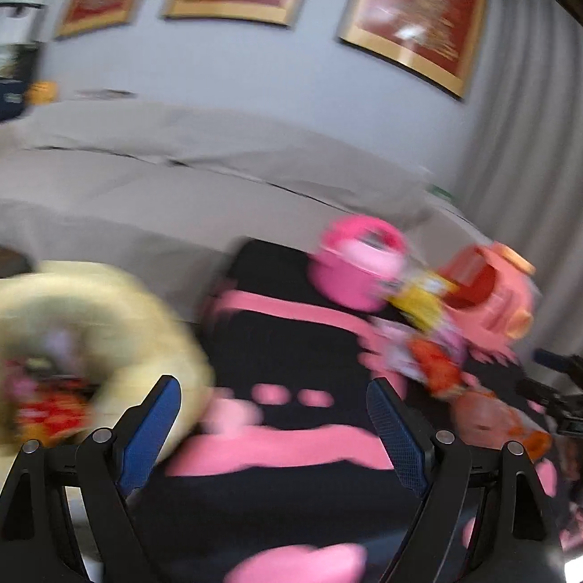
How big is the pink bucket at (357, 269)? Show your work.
Physical size ≈ 12.3 cm
Edges: (344, 307), (370, 216)
Size in pixels = √((370 − 344)² + (307 − 216)²) = 95 px
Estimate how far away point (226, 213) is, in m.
0.717
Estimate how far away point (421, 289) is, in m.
0.357
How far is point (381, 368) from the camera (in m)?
0.292
